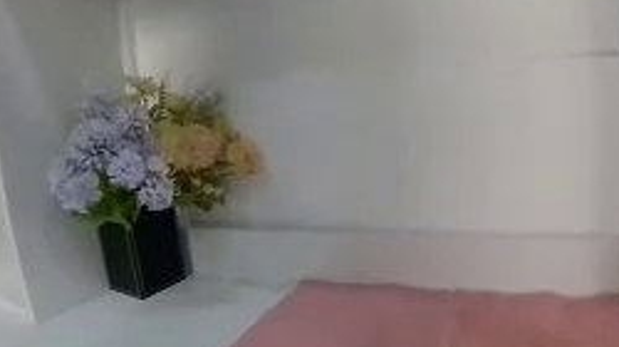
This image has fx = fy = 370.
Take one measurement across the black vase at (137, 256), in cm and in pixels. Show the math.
Actual size ≈ 12.2 cm
Edges: (104, 263), (184, 247)
Size in the image = √((184 - 104)² + (263 - 247)²) = 82 px
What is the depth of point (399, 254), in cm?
43.3
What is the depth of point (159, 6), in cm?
54.0
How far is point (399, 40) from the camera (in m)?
0.40
